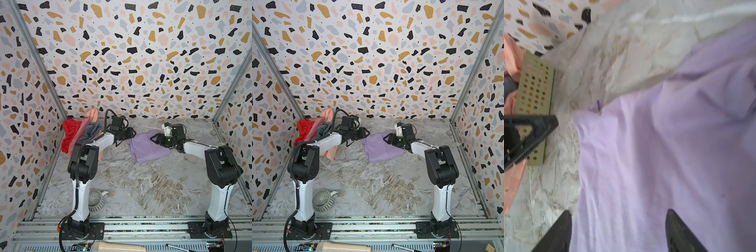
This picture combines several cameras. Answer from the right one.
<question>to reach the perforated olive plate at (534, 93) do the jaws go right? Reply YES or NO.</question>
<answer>NO</answer>
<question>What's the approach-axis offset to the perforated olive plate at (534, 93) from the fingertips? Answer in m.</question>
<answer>0.339</answer>
